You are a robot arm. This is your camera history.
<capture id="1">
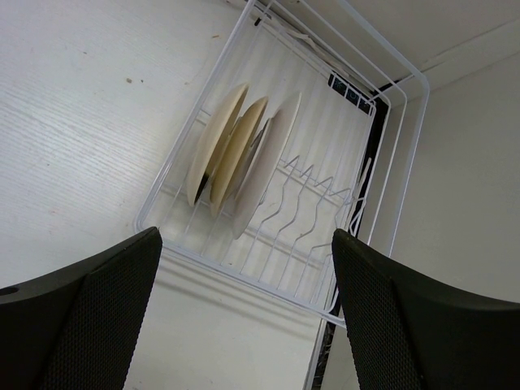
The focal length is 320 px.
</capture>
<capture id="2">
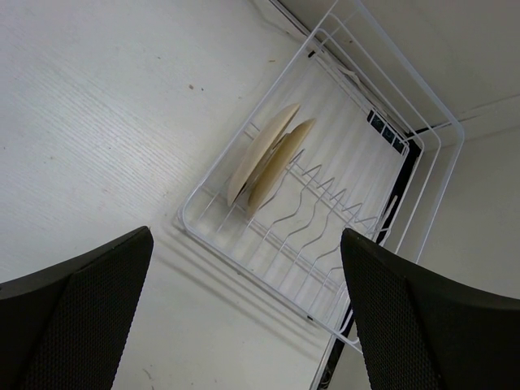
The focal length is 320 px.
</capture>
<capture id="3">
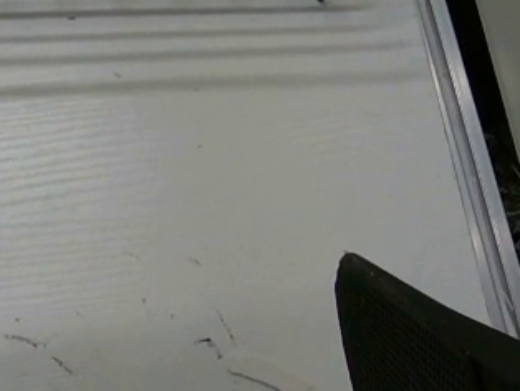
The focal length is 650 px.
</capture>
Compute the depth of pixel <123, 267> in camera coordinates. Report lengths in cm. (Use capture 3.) approx. 30.5 centimeters
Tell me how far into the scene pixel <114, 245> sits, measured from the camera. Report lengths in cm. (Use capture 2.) approx. 11.6 centimeters
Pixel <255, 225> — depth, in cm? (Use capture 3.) approx. 32.6 centimeters
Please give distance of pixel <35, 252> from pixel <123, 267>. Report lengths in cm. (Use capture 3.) approx. 4.2 centimeters
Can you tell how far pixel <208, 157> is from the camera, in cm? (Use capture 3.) approx. 32.7 centimeters
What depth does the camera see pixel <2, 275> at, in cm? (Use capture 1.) approx. 31.9 centimeters
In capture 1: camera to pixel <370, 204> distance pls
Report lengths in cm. approx. 57.0 centimeters
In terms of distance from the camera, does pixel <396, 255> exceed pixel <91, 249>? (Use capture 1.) yes
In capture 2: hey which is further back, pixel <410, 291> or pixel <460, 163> pixel <460, 163>
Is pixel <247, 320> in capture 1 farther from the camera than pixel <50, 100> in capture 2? yes
